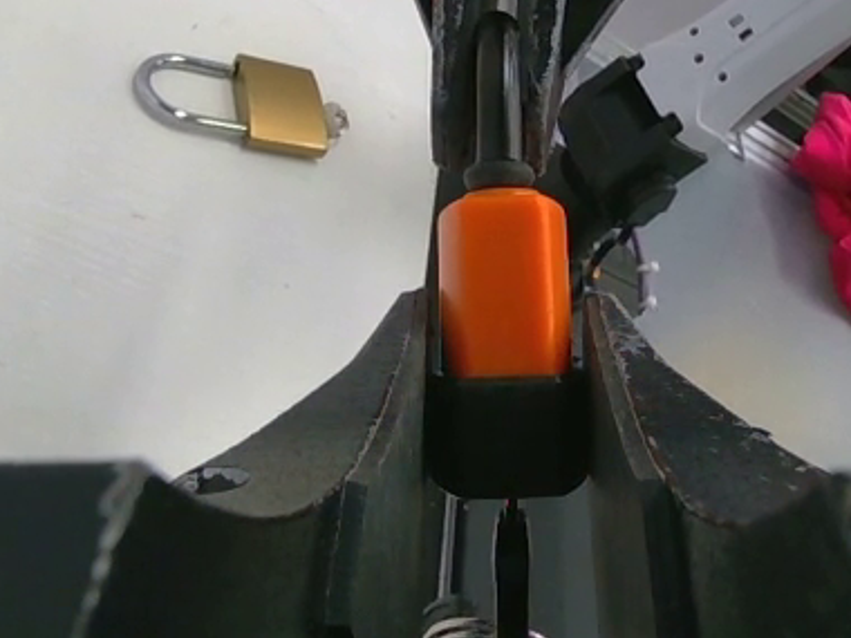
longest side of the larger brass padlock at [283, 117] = 13.1 cm
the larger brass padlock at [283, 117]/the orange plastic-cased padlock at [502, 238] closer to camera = the orange plastic-cased padlock
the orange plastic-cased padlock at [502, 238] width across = 1.8 cm
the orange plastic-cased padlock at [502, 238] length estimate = 2.6 cm
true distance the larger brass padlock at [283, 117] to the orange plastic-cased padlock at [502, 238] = 43.2 cm
